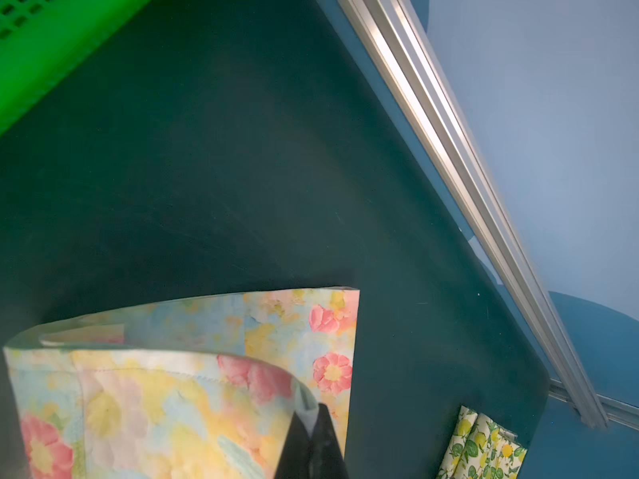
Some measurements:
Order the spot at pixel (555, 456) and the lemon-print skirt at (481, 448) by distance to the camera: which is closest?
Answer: the lemon-print skirt at (481, 448)
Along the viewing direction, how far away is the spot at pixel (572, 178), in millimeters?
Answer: 283 mm
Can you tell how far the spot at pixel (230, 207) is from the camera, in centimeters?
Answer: 23.9 cm
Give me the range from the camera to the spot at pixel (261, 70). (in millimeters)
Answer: 253 mm
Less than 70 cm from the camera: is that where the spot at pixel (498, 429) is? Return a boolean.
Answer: true
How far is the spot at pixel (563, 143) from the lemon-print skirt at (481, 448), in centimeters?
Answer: 42.9 cm
